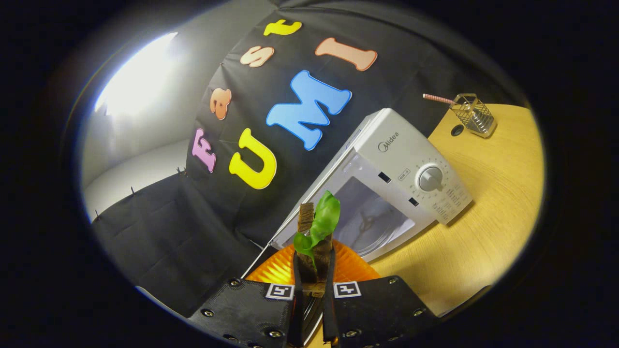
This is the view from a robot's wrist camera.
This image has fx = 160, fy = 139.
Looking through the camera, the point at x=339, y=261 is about 9.7 cm away.
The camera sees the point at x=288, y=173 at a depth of 80.0 cm.
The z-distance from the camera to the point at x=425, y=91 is 43.1 cm.
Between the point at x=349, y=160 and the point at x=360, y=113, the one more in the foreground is the point at x=349, y=160.
